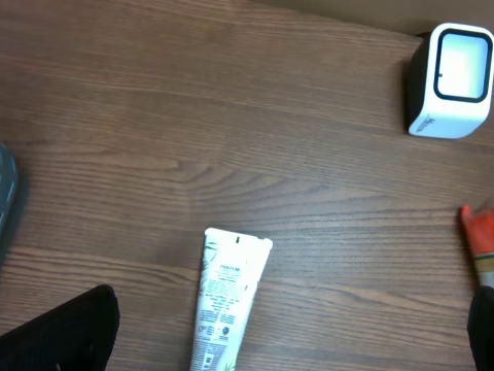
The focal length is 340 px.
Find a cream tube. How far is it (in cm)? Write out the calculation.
Location: (227, 299)
Edge pixels: (198, 298), (252, 304)
Apparent size = √((252 - 198)² + (304 - 298)²) = 54 px
True size ≈ 5.7 cm
Distance from the camera = focal length × true size / apparent size = 340 × 5.7 / 54 = 35.9 cm
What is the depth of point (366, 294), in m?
0.396
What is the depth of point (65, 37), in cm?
42.5
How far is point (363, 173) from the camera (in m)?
0.436
